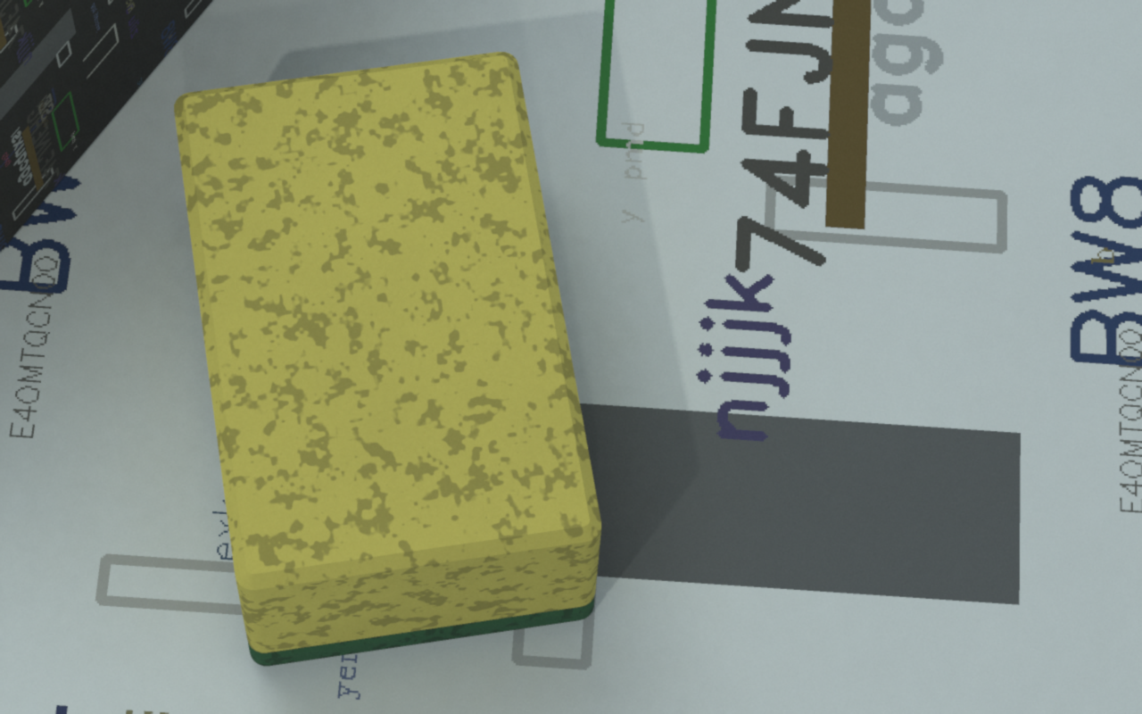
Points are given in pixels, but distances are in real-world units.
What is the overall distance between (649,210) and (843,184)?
37 mm

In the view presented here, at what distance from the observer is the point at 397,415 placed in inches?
21.57

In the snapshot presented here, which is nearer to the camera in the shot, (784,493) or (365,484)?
(365,484)

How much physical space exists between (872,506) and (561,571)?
0.066 meters

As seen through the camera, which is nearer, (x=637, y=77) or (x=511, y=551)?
(x=511, y=551)

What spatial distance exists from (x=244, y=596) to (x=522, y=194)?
8.4cm

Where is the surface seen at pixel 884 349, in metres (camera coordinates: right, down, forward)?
(0.057, -0.001, 0.600)

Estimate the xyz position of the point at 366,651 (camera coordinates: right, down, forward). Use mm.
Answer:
(-35, 51, 572)

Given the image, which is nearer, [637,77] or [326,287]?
[326,287]

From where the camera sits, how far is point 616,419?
59.3cm

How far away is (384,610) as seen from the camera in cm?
55.5

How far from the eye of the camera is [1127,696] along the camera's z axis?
1.883ft

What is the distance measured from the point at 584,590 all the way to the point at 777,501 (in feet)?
0.146

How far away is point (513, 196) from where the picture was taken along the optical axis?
1.854 ft

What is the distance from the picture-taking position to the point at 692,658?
22.63 inches

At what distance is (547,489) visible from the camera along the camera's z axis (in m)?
0.543

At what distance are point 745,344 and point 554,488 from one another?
7.1cm

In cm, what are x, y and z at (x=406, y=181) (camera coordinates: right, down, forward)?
(-2.8, -3.0, 56.6)

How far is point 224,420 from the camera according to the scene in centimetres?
54.7

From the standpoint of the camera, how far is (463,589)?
55.3 centimetres

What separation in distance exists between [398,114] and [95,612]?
10.1cm
